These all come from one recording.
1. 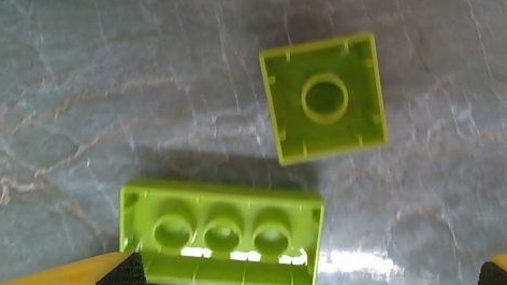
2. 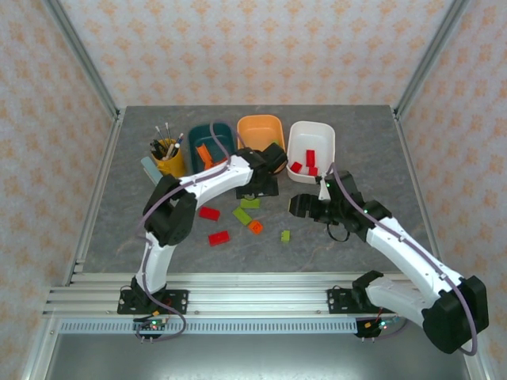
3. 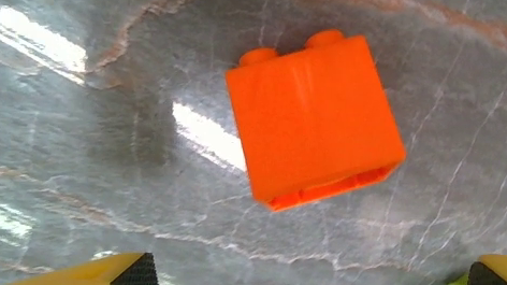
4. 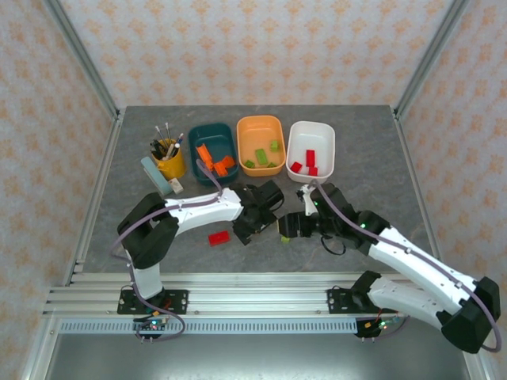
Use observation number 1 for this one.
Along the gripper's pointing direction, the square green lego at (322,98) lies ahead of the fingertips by 42 millimeters.
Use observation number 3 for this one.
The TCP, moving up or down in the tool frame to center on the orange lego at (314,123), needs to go 33 millimeters up.
